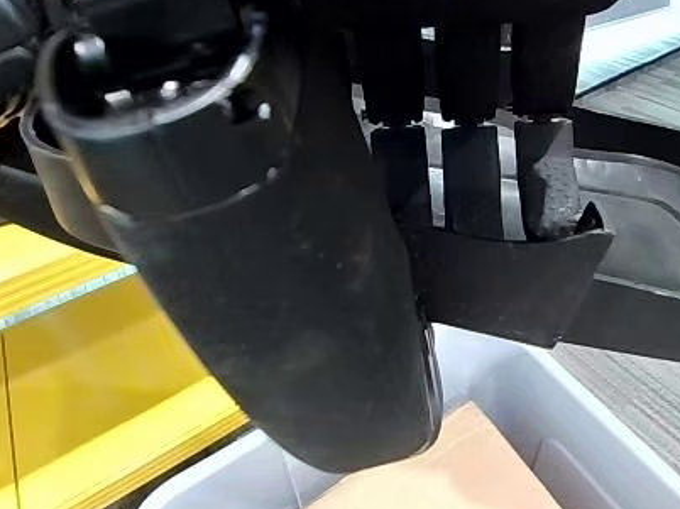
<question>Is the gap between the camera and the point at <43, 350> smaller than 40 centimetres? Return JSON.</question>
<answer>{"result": false}</answer>
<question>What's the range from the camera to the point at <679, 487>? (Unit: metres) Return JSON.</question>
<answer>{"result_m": 0.407}</answer>
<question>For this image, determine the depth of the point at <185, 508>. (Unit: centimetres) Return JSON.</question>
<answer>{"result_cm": 49.2}</answer>
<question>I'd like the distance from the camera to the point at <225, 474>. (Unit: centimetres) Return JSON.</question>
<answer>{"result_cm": 49.9}</answer>
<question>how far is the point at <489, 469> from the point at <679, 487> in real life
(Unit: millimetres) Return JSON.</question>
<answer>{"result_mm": 181}</answer>
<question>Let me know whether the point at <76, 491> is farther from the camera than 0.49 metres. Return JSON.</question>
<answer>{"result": true}</answer>
